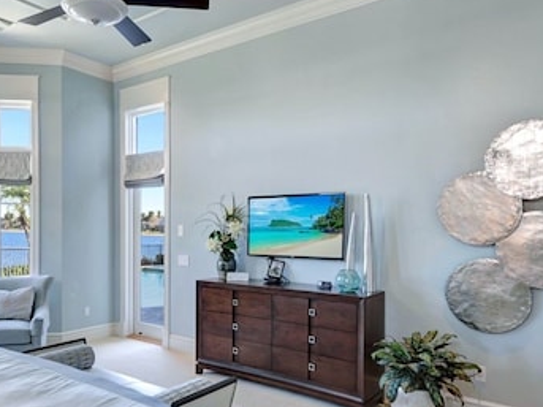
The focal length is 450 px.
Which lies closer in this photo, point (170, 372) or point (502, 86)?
point (502, 86)

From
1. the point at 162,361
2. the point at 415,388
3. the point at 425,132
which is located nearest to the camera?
the point at 415,388

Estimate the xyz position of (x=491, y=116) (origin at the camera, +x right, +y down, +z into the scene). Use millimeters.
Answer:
(1566, -614, 3618)

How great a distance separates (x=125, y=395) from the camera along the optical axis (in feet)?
6.25

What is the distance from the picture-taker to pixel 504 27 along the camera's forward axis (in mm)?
3630

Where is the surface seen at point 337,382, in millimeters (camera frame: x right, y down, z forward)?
(505, 1414, 3556)

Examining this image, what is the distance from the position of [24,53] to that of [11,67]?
0.76 feet

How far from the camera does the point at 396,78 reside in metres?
4.00

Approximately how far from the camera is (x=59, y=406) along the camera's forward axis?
170 centimetres

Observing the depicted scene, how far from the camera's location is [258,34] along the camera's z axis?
4742mm

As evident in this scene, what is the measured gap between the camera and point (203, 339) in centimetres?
427

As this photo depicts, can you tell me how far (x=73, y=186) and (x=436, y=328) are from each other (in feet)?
13.9

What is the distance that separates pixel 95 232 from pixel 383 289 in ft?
11.9

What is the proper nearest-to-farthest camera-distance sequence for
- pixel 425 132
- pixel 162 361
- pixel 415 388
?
pixel 415 388
pixel 425 132
pixel 162 361

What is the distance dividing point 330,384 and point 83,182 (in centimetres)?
379

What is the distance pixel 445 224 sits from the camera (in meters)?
3.64

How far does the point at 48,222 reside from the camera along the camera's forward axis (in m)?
5.12

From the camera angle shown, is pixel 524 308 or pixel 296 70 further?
pixel 296 70

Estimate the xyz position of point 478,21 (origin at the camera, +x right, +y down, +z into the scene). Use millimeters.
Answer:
(1491, -1324, 3711)

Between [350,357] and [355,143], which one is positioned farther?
[355,143]

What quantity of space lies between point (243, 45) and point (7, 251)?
3628 mm

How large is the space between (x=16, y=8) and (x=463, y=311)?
4749mm

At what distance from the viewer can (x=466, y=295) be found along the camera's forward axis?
352 cm
